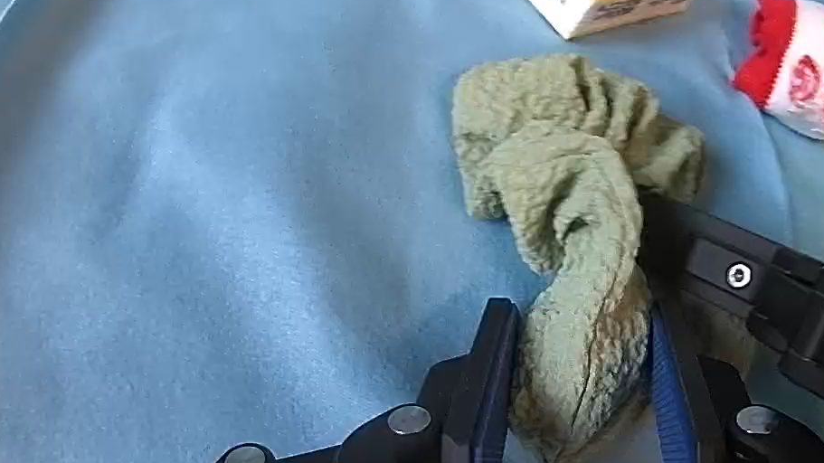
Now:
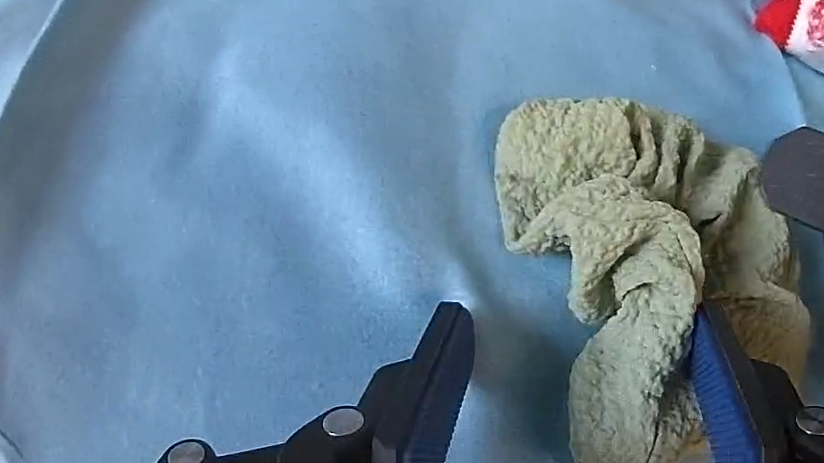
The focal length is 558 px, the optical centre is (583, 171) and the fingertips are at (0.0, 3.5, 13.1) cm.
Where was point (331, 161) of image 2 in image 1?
[272, 234]
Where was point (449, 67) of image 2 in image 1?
[404, 127]
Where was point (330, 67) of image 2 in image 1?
[275, 123]
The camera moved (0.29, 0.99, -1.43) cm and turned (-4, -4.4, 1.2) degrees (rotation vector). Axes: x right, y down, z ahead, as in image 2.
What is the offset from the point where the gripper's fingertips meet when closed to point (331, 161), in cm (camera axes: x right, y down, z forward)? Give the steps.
Same point in image 1: (272, 234)
Lens distortion: too large to triangulate
Estimated depth ≈ 13.1 cm
Right of the camera ≈ -6.4 cm
Down from the camera ≈ -0.2 cm
From the fingertips = (right, down, depth) - fingertips = (-6.4, -0.2, 13.1) - (0.0, 3.5, 13.1) = (-6.4, -3.7, 0.0) cm
Would the fingertips close on that exact spot? no
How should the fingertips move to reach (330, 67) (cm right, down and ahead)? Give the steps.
Same point in image 1: (275, 123)
Lens distortion: too large to triangulate
Estimated depth ≈ 14.2 cm
Right of the camera ≈ -7.0 cm
Down from the camera ≈ -2.9 cm
From the fingertips = (right, down, depth) - fingertips = (-7.0, -2.9, 14.2) - (0.0, 3.5, 13.1) = (-7.0, -6.4, 1.1) cm
Would the fingertips close on that exact spot? no
